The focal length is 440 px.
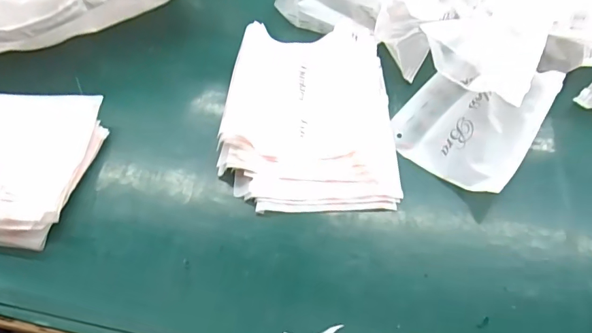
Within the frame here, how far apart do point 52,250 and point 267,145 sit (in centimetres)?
24.1

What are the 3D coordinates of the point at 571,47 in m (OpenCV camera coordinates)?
(0.333, -0.145, 0.537)

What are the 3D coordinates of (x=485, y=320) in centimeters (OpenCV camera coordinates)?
(16.4, 13.3, 38.3)

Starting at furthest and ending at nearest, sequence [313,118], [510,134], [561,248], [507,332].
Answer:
1. [313,118]
2. [510,134]
3. [561,248]
4. [507,332]

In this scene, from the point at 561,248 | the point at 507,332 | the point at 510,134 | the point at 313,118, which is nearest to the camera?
the point at 507,332

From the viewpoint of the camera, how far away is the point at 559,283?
0.403 meters

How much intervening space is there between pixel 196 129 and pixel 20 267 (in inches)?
9.13

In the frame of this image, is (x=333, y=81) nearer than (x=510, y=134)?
No

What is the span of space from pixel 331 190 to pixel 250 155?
0.095 meters

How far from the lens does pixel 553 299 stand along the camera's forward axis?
0.395 meters

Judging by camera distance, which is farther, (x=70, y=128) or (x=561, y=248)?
(x=70, y=128)

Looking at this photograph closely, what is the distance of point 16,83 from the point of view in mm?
647

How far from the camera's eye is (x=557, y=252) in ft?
1.376

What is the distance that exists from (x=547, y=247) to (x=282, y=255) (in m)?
0.254

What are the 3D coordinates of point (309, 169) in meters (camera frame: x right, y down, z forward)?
(0.014, 0.003, 0.482)

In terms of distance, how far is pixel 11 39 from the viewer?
545 mm

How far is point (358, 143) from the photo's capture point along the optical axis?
496 mm

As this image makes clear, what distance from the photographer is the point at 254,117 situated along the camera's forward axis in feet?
1.670

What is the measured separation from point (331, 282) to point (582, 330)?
215mm

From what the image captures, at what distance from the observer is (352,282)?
403 mm

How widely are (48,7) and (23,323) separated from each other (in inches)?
14.18

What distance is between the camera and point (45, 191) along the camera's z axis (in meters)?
0.451

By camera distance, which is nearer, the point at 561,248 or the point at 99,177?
the point at 561,248
